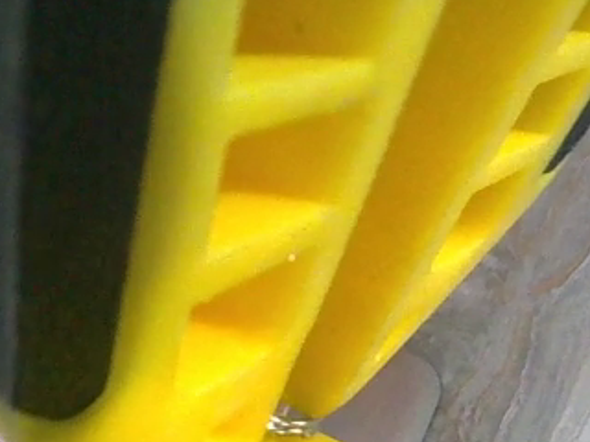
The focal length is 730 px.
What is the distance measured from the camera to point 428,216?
0.212ft

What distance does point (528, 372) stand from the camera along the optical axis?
255 millimetres

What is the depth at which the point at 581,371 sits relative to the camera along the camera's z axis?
24.7cm

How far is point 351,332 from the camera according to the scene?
74 millimetres

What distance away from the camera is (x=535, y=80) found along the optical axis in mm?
56

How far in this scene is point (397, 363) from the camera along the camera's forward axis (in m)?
0.28

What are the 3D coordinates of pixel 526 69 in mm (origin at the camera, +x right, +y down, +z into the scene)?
(17, -11, 56)

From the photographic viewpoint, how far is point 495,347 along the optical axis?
0.867 feet

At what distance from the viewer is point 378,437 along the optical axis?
0.28 metres

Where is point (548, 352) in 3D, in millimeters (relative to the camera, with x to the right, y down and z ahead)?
(84, 44, 254)

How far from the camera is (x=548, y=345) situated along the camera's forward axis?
255 mm
